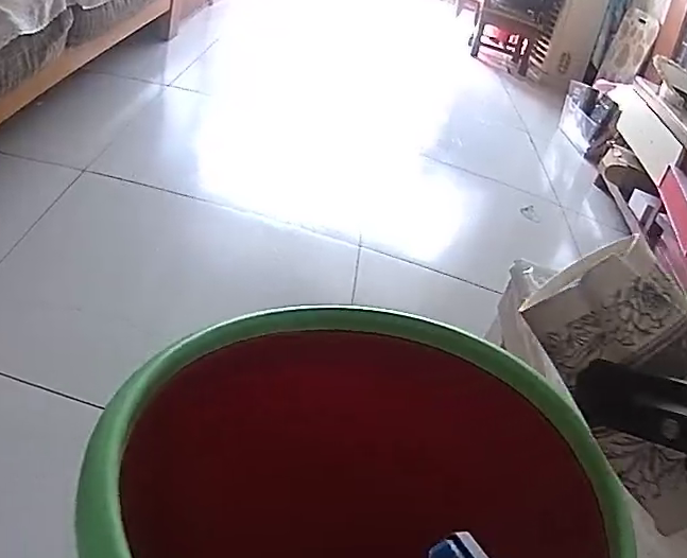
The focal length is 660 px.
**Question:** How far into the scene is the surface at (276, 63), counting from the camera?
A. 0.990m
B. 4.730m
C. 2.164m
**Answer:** C.

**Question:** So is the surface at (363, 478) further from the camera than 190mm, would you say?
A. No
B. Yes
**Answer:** B.

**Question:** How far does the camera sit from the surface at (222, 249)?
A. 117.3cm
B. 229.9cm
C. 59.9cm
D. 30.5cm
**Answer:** A.

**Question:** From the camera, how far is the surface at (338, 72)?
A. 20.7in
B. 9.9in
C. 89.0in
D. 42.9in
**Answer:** C.

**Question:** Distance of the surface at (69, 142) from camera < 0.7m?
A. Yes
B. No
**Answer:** B.

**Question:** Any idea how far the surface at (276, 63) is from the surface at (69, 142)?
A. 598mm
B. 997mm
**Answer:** B.

